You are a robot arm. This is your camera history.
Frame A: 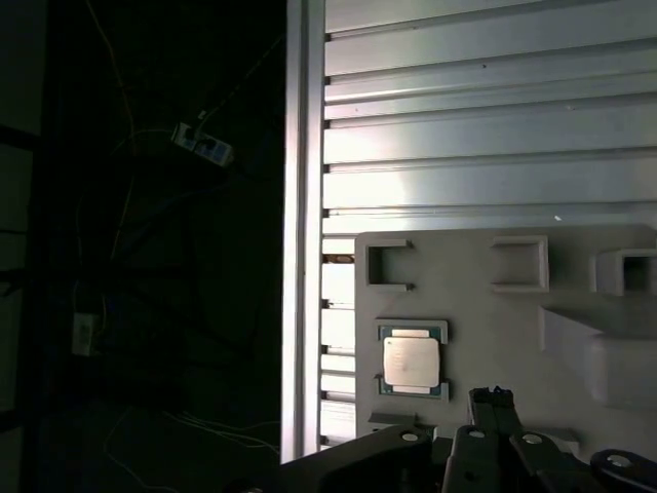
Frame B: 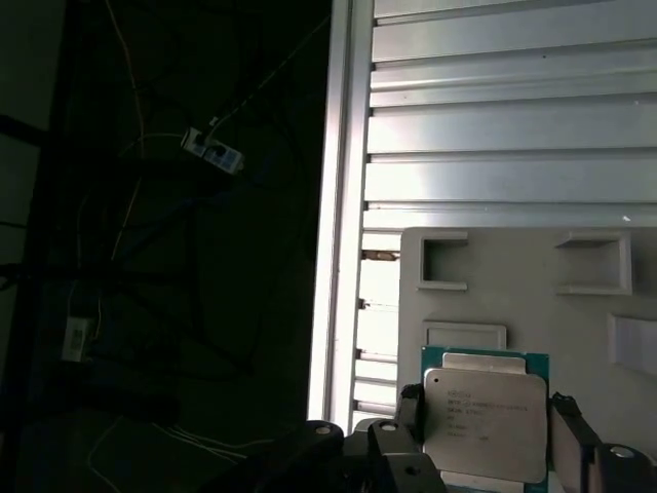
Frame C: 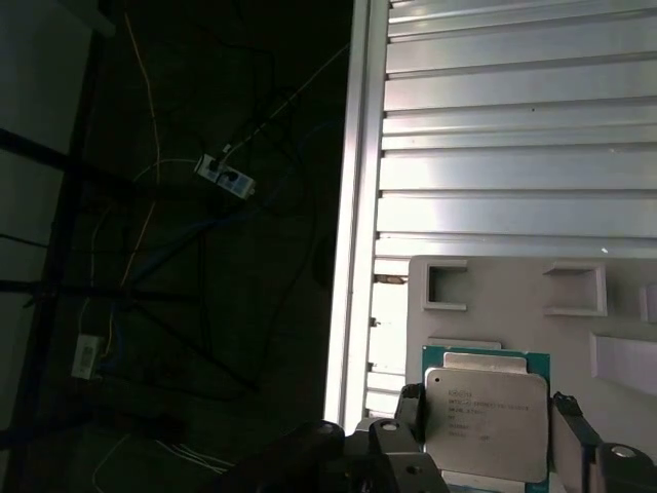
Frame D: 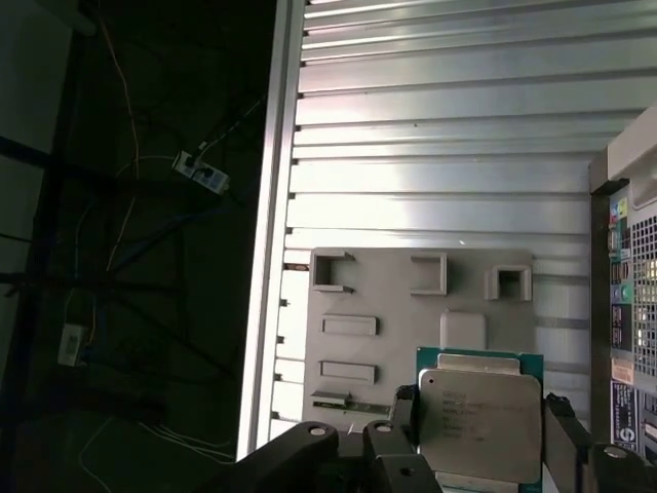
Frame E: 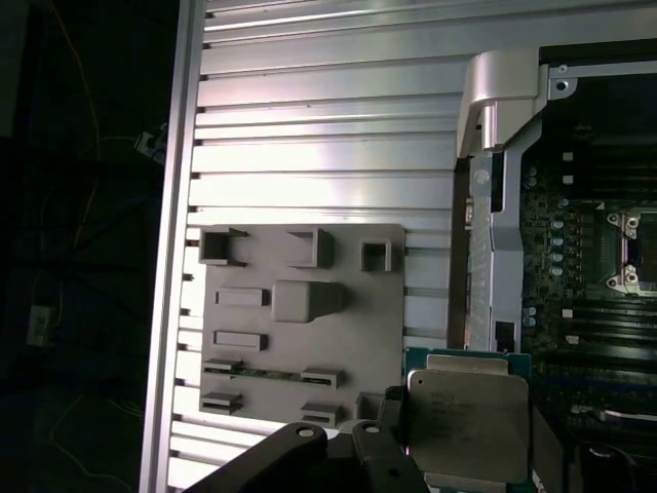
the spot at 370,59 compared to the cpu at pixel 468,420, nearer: The cpu at pixel 468,420
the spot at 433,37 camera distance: 0.419 meters
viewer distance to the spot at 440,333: 0.393 meters
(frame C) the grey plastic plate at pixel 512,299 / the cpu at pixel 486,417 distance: 0.207 meters
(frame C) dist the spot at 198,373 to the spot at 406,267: 1.103 meters
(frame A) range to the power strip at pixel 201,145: 1.328 meters
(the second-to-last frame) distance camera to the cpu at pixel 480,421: 0.152 meters
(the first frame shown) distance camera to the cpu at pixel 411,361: 0.315 meters
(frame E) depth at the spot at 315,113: 0.447 meters
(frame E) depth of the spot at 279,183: 0.452 meters
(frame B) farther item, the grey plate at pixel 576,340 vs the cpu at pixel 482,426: The grey plate
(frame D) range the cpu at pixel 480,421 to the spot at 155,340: 1.429 meters
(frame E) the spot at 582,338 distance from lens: 0.343 meters
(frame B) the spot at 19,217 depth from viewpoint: 1.085 meters
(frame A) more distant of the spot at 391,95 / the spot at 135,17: The spot at 135,17
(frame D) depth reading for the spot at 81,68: 1.692 meters
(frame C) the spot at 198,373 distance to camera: 1.291 meters
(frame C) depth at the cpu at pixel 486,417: 0.149 meters
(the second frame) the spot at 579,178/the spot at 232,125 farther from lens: The spot at 232,125
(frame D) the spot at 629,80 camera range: 0.380 meters
